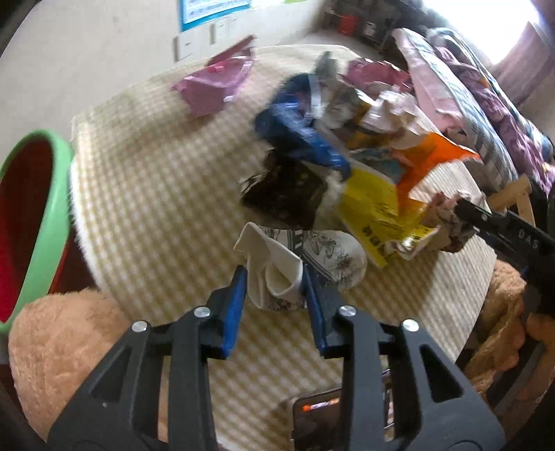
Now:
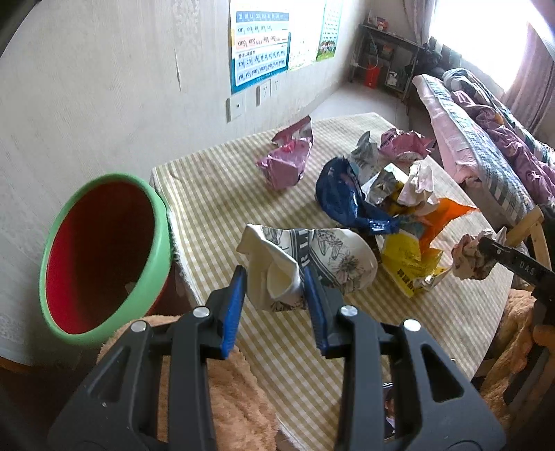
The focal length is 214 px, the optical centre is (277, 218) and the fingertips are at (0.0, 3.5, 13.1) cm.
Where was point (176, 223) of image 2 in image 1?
[77, 174]
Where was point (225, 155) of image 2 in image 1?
[147, 89]
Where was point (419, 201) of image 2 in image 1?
[397, 127]
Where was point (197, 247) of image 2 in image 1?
[98, 202]
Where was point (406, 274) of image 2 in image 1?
[376, 233]
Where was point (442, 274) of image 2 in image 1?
[427, 237]
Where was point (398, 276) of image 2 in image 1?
[364, 235]
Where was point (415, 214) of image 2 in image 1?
[390, 147]
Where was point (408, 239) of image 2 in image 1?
[380, 183]
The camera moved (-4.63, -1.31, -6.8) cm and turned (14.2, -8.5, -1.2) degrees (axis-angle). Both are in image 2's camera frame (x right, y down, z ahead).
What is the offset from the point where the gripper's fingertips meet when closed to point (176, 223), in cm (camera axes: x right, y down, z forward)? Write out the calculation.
Match in image 1: (77, 174)
Lens distortion: too large to triangulate
Estimated depth ≈ 23.1 cm
Right of the camera ≈ -11.8 cm
Down from the camera ≈ 0.5 cm
From the fingertips = (right, down, depth) - fingertips = (-11.8, 0.5, 23.1) - (0.0, 3.5, 13.1) = (-11.8, -3.0, 10.0) cm
Between the fingers? no
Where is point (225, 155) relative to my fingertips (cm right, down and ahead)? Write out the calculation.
Match in image 1: (147, 89)
Lens distortion: too large to triangulate
Estimated depth ≈ 32.2 cm
Right of the camera ≈ -8.2 cm
Down from the camera ≈ -10.0 cm
From the fingertips = (right, down, depth) - fingertips = (-8.2, -10.0, 32.2) - (0.0, 3.5, 13.1) = (-8.2, -13.5, 19.1) cm
Between the fingers? no
